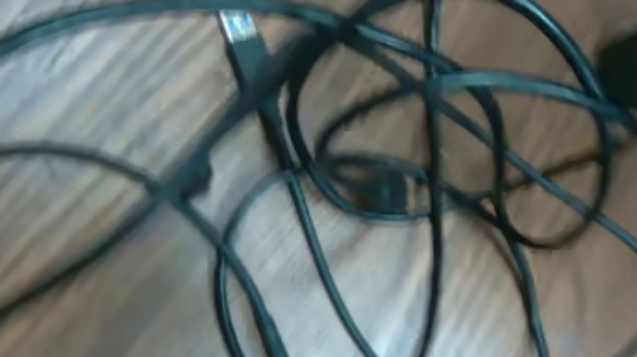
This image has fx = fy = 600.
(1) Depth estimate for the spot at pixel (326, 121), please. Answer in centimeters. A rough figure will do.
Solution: I'd estimate 25 cm.
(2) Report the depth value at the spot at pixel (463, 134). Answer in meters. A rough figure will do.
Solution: Around 0.28 m.
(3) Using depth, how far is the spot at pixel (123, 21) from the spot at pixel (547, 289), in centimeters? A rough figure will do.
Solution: Straight line: 23 cm.
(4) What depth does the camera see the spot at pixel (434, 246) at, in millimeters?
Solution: It's roughly 270 mm from the lens.
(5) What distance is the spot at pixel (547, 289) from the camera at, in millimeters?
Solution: Around 293 mm.
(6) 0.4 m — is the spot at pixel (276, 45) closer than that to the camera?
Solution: yes
